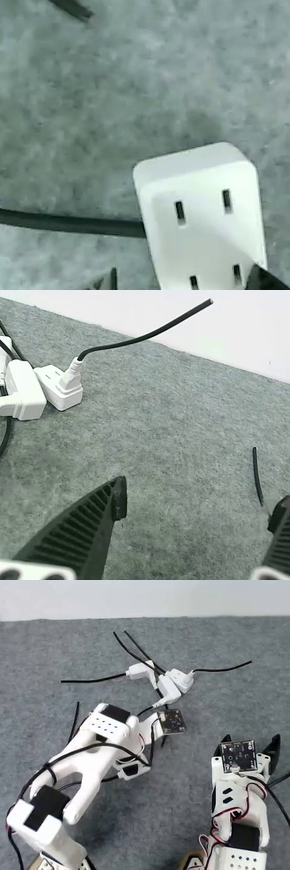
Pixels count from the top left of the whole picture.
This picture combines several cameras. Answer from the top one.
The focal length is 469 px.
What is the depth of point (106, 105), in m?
0.12
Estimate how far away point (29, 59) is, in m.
0.11
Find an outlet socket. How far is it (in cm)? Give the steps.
Position in the image: (199, 235)
Opposite edges: (151, 256), (263, 229)
Size in pixels = sqrt((263 - 151)**2 + (256 - 229)**2) = 115 px
Actual size ~ 2.9 cm
Distance = focal length * actual size / size in pixels = 469 * 2.9 / 115 = 11.8 cm
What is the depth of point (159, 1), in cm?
10.9
